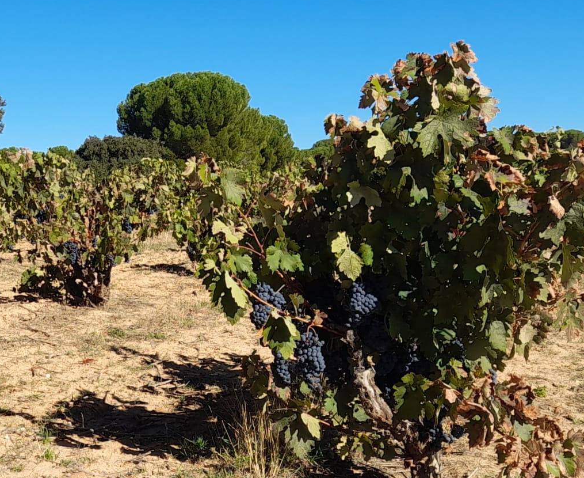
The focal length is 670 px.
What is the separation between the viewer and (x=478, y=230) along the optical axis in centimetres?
295

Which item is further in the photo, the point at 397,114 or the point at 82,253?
the point at 82,253

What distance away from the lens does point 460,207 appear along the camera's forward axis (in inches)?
130

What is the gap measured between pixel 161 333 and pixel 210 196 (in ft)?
14.1

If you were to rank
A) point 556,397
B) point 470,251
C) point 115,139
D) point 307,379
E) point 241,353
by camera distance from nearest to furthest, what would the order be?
1. point 470,251
2. point 307,379
3. point 556,397
4. point 241,353
5. point 115,139

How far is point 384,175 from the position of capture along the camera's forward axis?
3.63 metres

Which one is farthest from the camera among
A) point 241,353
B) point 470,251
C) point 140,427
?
point 241,353

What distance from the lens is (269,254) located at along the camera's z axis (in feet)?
11.9

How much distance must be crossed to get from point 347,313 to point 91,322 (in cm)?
499

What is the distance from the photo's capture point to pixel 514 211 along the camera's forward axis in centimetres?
279

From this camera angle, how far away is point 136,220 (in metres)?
9.33

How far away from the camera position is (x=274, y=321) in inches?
141

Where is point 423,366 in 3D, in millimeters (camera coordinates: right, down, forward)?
(737, 714, 3756)

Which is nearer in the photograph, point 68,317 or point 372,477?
point 372,477

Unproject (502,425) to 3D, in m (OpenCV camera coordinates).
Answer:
(1.03, 0.91, 3.27)

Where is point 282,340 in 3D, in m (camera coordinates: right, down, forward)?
(-0.05, 0.53, 3.53)

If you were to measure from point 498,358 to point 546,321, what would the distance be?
0.57 m

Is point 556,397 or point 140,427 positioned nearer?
point 140,427

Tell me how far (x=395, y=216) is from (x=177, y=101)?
4573cm

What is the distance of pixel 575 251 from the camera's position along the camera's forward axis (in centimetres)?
296

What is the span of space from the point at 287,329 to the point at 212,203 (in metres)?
0.81

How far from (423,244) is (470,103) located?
0.79 metres

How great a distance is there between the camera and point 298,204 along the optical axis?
413 centimetres
